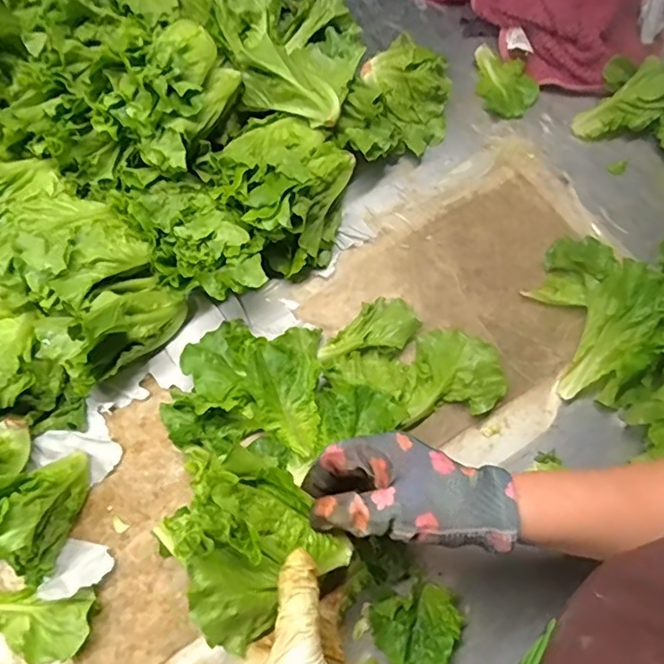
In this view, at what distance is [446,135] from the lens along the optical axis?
55.8cm

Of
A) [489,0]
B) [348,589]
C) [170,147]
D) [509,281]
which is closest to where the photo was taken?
[348,589]

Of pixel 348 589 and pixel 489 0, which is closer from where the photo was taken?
pixel 348 589

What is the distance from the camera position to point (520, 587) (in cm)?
40.7

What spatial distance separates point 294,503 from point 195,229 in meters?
0.24

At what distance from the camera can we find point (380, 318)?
0.47 m

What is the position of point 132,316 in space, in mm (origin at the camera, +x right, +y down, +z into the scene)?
(-159, -12, 431)

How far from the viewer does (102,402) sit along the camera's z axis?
0.46m

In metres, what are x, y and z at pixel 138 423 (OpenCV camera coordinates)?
(-0.162, 0.077, 0.456)

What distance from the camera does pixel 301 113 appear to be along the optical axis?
0.49m

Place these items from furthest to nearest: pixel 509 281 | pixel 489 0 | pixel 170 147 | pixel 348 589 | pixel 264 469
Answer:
pixel 489 0
pixel 509 281
pixel 170 147
pixel 348 589
pixel 264 469

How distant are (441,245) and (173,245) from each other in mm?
244

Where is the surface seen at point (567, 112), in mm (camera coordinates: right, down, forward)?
(249, -232, 574)

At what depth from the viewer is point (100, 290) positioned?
1.441ft

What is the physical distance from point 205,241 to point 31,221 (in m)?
0.15

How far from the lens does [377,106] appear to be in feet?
1.63

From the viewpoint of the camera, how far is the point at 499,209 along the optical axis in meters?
0.53

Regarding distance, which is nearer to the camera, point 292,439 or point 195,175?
point 292,439

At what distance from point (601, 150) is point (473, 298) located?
0.22 meters

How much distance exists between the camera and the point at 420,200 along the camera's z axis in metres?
0.53

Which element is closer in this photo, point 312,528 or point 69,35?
point 312,528

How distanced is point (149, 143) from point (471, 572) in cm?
43.4

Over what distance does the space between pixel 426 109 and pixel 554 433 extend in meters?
0.34
